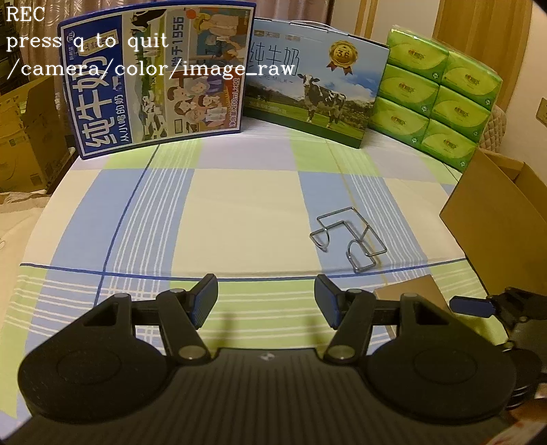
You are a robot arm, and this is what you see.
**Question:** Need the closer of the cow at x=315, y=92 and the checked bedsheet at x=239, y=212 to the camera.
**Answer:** the checked bedsheet

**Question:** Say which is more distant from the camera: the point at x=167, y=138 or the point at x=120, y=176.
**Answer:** the point at x=167, y=138

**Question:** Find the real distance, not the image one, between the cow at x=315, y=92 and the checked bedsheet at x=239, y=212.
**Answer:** around 261 millimeters

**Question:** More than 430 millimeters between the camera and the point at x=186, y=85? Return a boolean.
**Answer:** false

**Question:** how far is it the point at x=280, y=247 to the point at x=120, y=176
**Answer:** around 236 millimeters

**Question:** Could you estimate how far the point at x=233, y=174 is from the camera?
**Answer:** around 335 millimeters

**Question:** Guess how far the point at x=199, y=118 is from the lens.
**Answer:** around 370 millimeters

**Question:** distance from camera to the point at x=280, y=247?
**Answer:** around 259 millimeters

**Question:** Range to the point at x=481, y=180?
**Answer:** around 242 millimeters

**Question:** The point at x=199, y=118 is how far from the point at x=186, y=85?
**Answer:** around 61 millimeters

